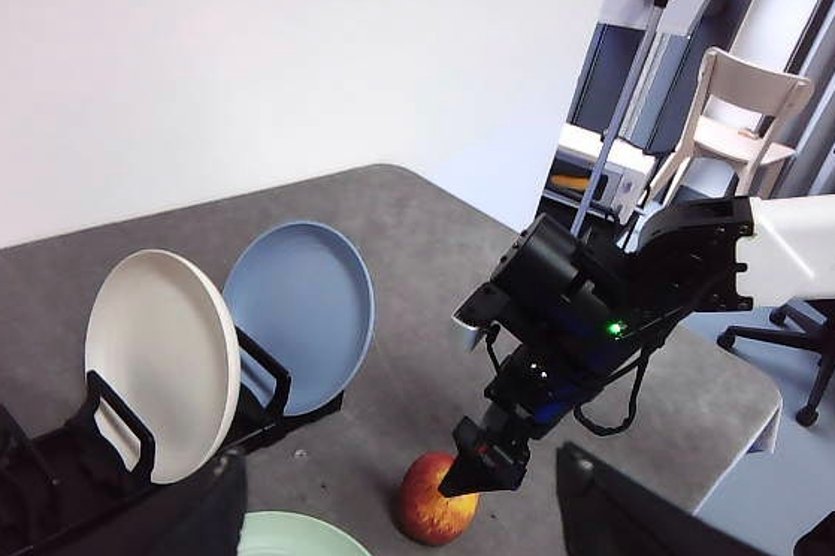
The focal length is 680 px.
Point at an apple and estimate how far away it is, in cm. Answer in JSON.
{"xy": [432, 517], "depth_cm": 59.5}
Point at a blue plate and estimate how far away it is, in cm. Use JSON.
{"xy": [299, 293], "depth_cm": 70.6}
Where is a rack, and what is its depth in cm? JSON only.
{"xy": [27, 493], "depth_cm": 55.8}
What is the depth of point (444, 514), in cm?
59.5
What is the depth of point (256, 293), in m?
0.718
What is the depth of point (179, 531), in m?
0.099
